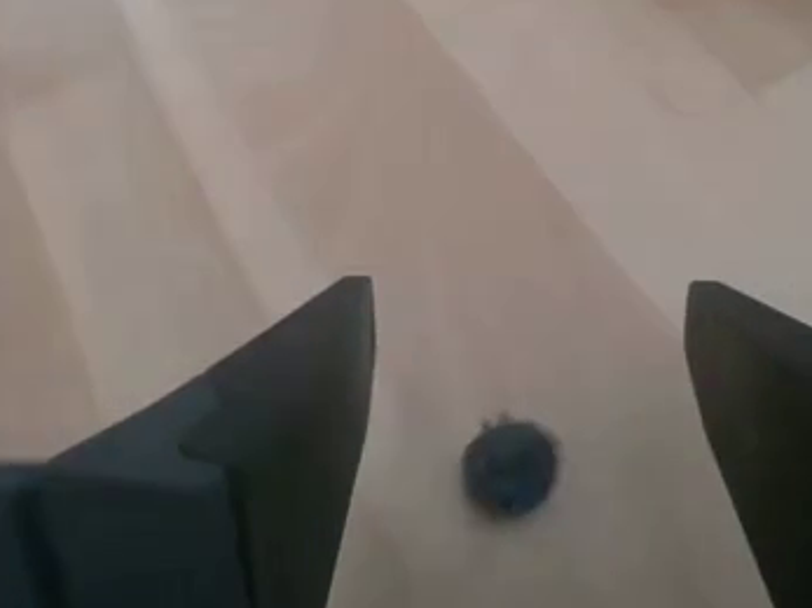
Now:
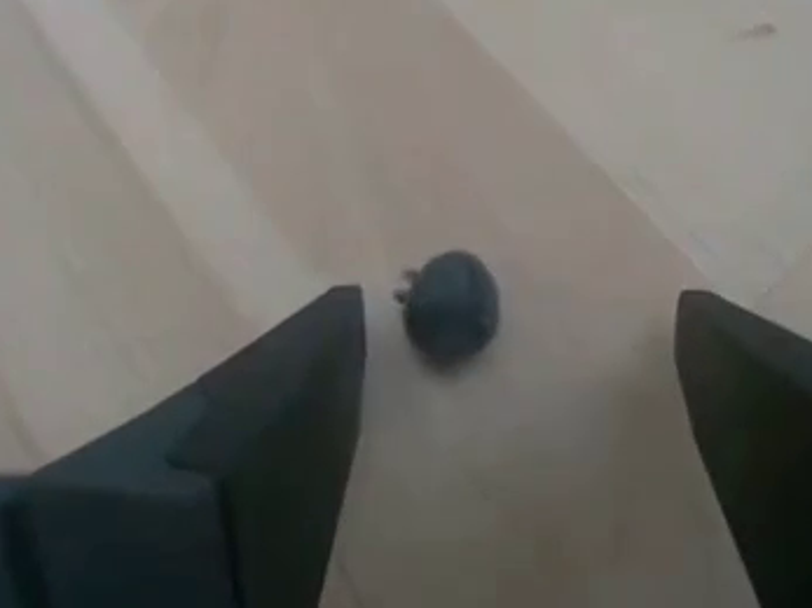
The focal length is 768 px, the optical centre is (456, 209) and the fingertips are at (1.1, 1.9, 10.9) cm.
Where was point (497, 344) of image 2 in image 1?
[551, 504]
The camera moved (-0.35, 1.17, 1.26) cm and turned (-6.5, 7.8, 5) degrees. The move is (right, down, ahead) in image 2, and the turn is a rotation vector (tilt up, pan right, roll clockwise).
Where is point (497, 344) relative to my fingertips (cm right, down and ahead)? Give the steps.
Same point in image 1: (551, 504)
Lens distortion: small
Without the rotation = (551, 504) rotated by (6.5, -7.8, -5) degrees = (465, 401)
Disparity in y = 401 - 344 = 57 px
Pixels from centre = 401 - 209 = 192 px
Depth = (focal length * move down - pixels from centre * move ahead) / disparity = (768 * 1.17 - 192 * 1.26) / 57 = (898.56 - 241.92) / 57 = 656.64 / 57 = 11.5 cm
Right of the camera = (x - centre x) * depth / focal length = (497 - 456) * 11.5 / 768 = 0.6 cm
Down from the camera = (y - centre y) * depth / focal length = (344 - 209) * 11.5 / 768 = 2.0 cm
From the fingertips = (right, down, depth) - fingertips = (0.6, 2.0, 11.5) - (1.1, 1.9, 10.9) = (-0.5, 0.1, 0.6) cm
If I closed now, would that point be between the fingertips? yes
